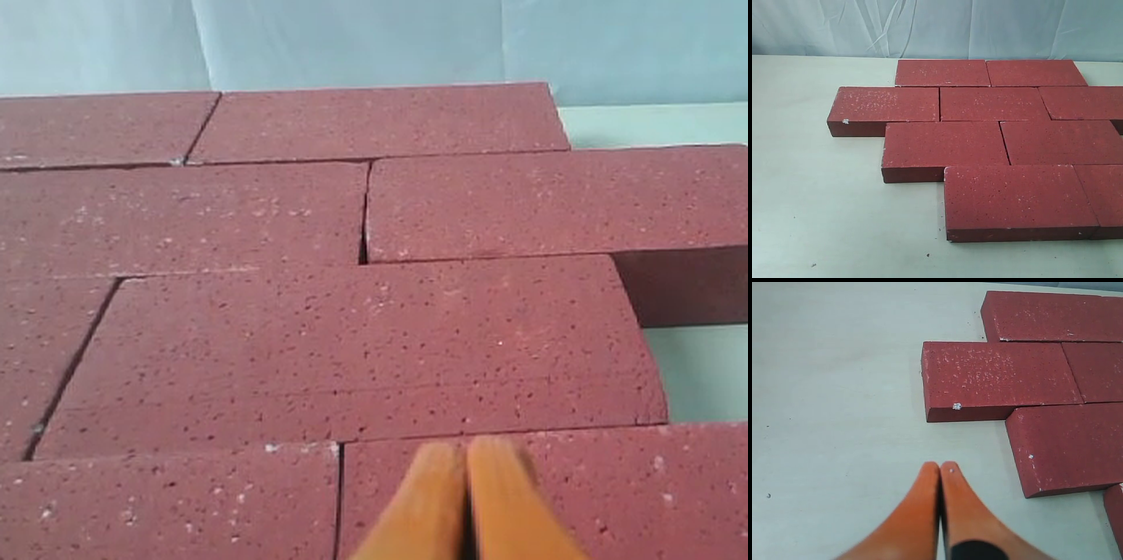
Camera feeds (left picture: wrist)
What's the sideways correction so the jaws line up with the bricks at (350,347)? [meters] From here, 0.050 m to the left.
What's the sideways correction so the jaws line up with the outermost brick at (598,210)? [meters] From here, 0.071 m to the right.
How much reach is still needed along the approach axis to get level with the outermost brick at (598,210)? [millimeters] Still 313 mm.
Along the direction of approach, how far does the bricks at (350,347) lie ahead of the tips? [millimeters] 205 mm from the fingertips.
